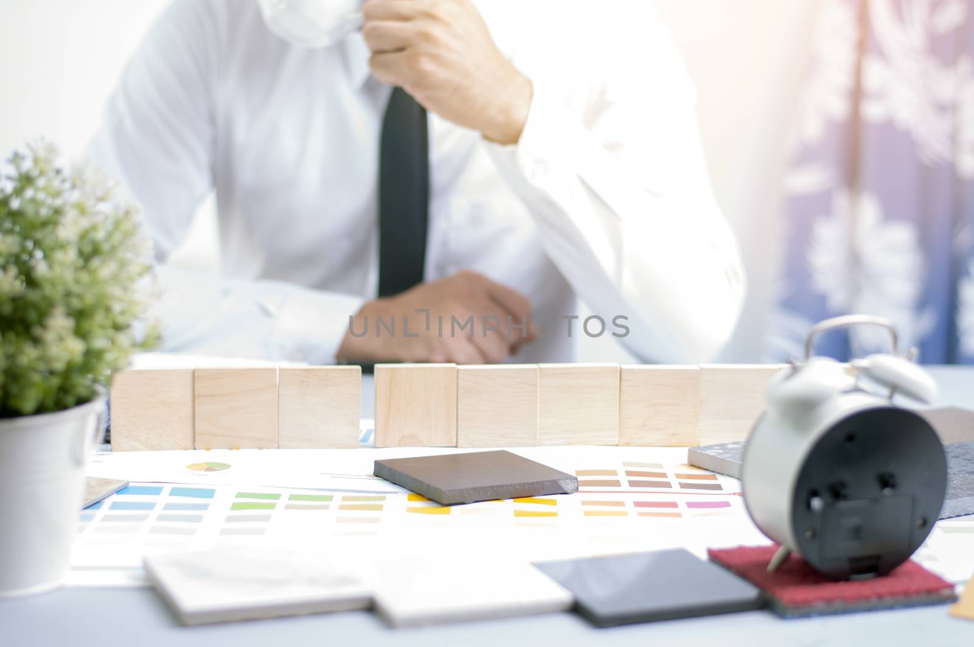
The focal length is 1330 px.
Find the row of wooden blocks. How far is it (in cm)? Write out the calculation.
Pixel: (437, 407)
Edges: (111, 407), (764, 397)
Span in pixels = √((764 − 111)² + (407 − 397)²) = 653 px
True span ≈ 39.4 cm
Depth = focal length × true span ÷ span in pixels = 1330 × 39.4 ÷ 653 = 80.2 cm
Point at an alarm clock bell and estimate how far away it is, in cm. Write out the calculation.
Pixel: (847, 461)
Edges: (839, 578), (852, 314)
Span in pixels = √((852 − 839)² + (578 − 314)²) = 264 px
True span ≈ 11.1 cm
Depth = focal length × true span ÷ span in pixels = 1330 × 11.1 ÷ 264 = 55.9 cm
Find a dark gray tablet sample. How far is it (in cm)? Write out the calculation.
Pixel: (652, 588)
Edges: (535, 564), (761, 593)
Span in pixels = √((761 − 535)² + (593 − 564)²) = 228 px
True span ≈ 9.6 cm
Depth = focal length × true span ÷ span in pixels = 1330 × 9.6 ÷ 228 = 56.0 cm
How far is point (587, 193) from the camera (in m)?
1.200
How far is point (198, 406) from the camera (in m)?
0.782
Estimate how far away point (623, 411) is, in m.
0.819
